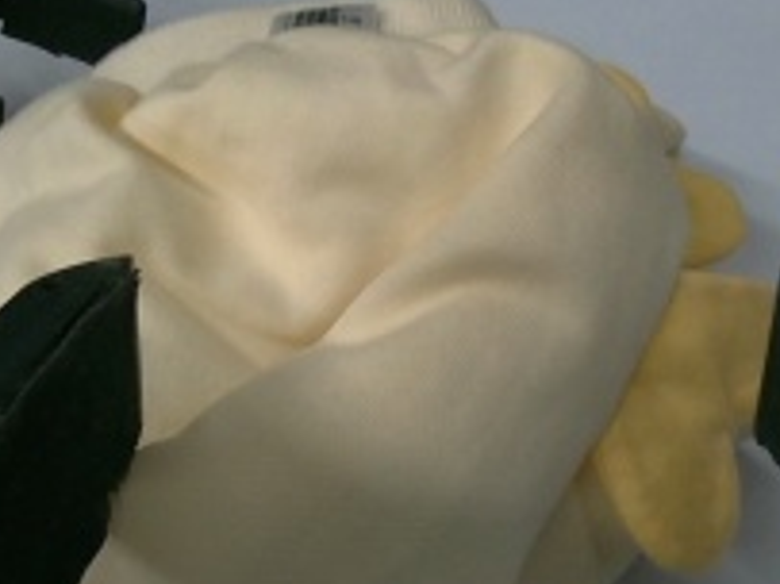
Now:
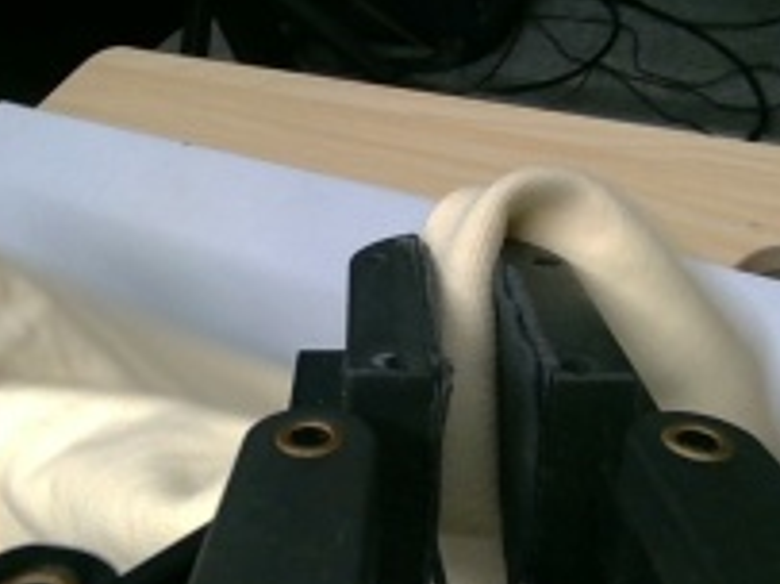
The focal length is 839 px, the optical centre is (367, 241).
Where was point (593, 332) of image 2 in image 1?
on the gripper
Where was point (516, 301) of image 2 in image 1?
on the gripper
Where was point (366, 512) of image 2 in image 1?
on the gripper
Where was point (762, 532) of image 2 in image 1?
on the gripper
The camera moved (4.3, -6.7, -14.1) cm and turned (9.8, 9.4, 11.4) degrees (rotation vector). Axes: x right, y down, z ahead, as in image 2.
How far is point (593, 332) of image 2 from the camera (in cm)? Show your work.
Match in image 1: it moves with the camera, so can't triangulate
Depth by eye ~ 8.0 cm
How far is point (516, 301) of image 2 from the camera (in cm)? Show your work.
Match in image 1: it moves with the camera, so can't triangulate
Depth by eye ~ 8.9 cm
